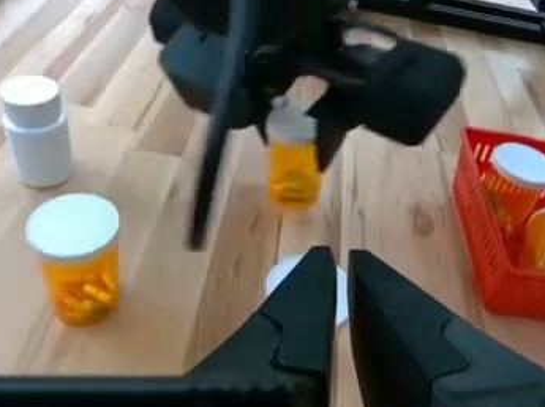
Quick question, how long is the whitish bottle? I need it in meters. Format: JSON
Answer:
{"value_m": 0.078}
